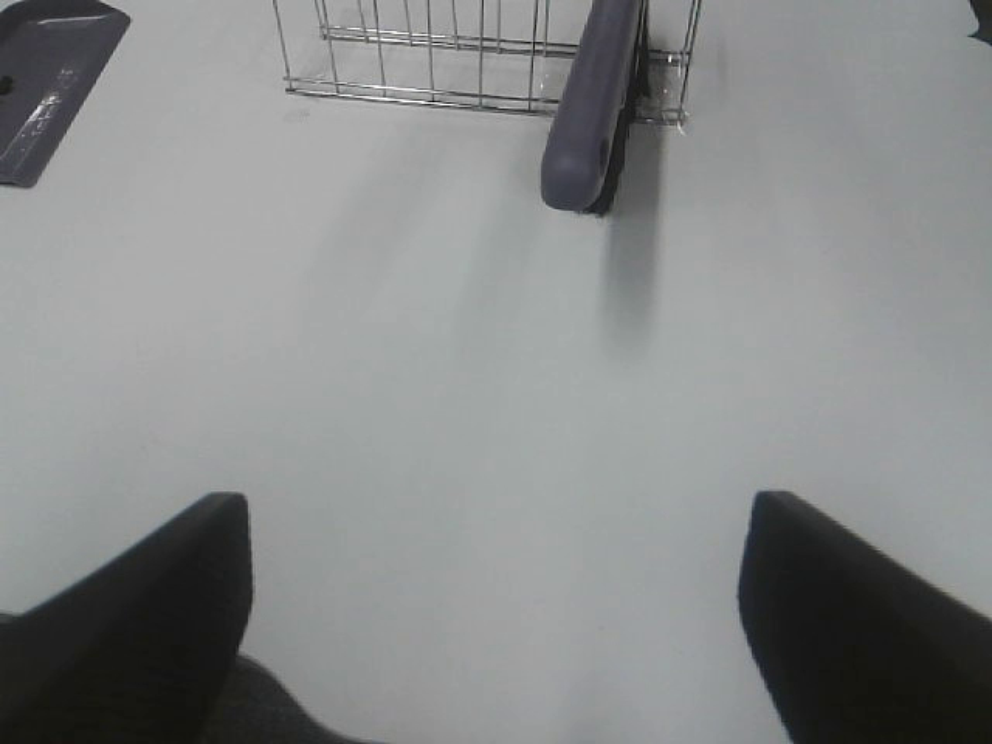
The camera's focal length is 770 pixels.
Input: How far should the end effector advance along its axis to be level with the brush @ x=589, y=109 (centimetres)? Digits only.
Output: 23.2
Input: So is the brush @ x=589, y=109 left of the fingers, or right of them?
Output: right
